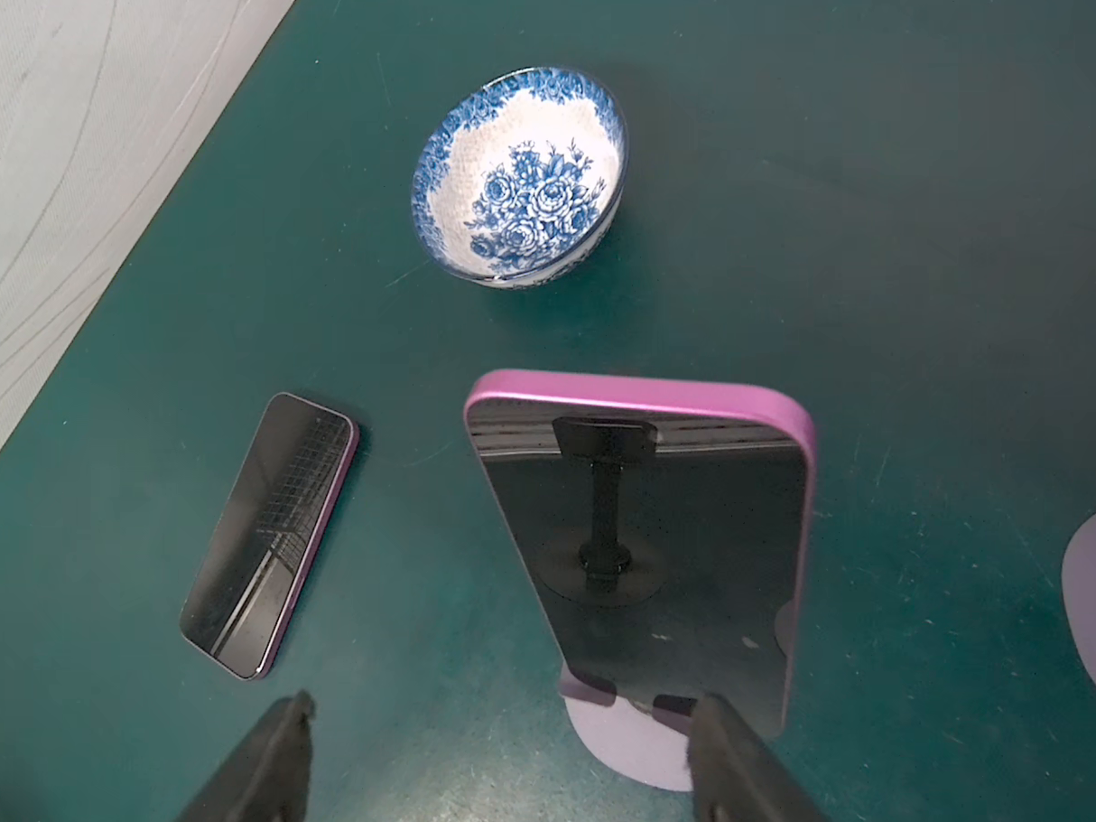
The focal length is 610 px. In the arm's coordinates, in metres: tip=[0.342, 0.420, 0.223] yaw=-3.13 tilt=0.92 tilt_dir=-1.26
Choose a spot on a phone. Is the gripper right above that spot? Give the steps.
Phone: pixel (640, 538)
Going straight down, the gripper lands at: (630, 688)
Offset right in the picture ≈ 0.019 m
Offset up in the picture ≈ 0.034 m
Picture right, in the arm's axes = (cos(yaw), sin(yaw)) = (cos(-3.13), sin(-3.13)) = (-1.000, -0.012)
Picture up, in the arm's axes = (-sin(yaw), cos(yaw)) = (0.012, -1.000)
Move = offset right × picture right + offset up × picture up = 0.019 × (-1.000, -0.012) + 0.034 × (0.012, -1.000) = (-0.019, -0.034) m
Goal = tip + move = (0.342, 0.420) + (-0.019, -0.034) = (0.323, 0.386) m
Length of the move = √((-0.019)² + (-0.034)²) = 0.039 m
Lined up (within 0.02 m)? 0.039 ≥ 0.02, so no
